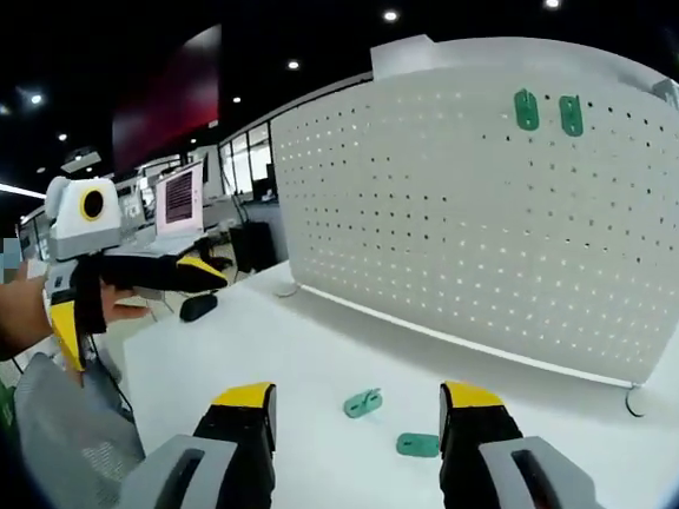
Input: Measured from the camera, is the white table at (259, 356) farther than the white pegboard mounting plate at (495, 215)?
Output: Yes.
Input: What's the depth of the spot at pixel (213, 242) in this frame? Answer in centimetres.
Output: 422.0 cm.
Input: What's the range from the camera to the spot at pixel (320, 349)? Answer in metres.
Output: 0.354 m.
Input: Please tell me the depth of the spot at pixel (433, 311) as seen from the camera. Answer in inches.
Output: 13.2 in.
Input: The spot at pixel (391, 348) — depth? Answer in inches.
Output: 13.2 in.
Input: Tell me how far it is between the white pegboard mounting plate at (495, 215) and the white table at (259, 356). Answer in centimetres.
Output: 37.6 cm.
